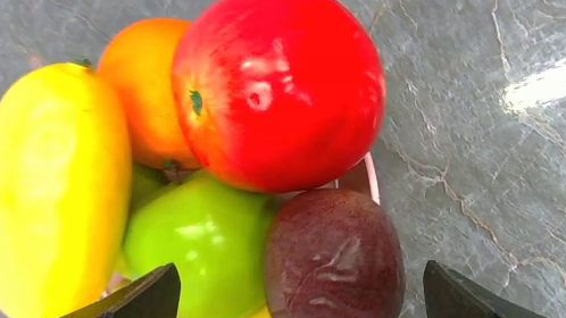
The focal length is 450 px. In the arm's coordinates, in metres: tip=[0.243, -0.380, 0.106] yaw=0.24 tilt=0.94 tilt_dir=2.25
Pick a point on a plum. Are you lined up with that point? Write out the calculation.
Plum: pixel (334, 259)
Spot straight below the gripper: (313, 270)
Gap right in the picture ≈ 0.007 m
Gap up in the picture ≈ 0.004 m
Picture right, in the arm's axes = (cos(yaw), sin(yaw)) = (cos(0.24), sin(0.24)) = (0.971, 0.238)
Picture up, in the arm's axes = (-sin(yaw), cos(yaw)) = (-0.238, 0.971)
Move = gap right * picture right + gap up * picture up = 0.007 * (0.971, 0.238) + 0.004 * (-0.238, 0.971) = (0.006, 0.006) m
Goal = tip + move = (0.243, -0.380) + (0.006, 0.006) = (0.249, -0.374) m
Length of the move = sqrt(0.006^2 + 0.006^2) = 0.008 m
Lined up (within 0.02 m)? 0.008 < 0.02, so yes
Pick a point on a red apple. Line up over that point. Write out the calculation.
Red apple: pixel (279, 83)
Spot straight below the gripper: (313, 270)
Gap right in the picture ≈ -0.004 m
Gap up in the picture ≈ 0.062 m
Picture right, in the arm's axes = (cos(yaw), sin(yaw)) = (cos(0.24), sin(0.24)) = (0.971, 0.238)
Picture up, in the arm's axes = (-sin(yaw), cos(yaw)) = (-0.238, 0.971)
Move = gap right * picture right + gap up * picture up = -0.004 * (0.971, 0.238) + 0.062 * (-0.238, 0.971) = (-0.019, 0.059) m
Goal = tip + move = (0.243, -0.380) + (-0.019, 0.059) = (0.224, -0.321) m
Length of the move = sqrt((-0.019)^2 + 0.059^2) = 0.062 m
Lined up to begin with (within 0.02 m)? 0.062 >= 0.02, so no
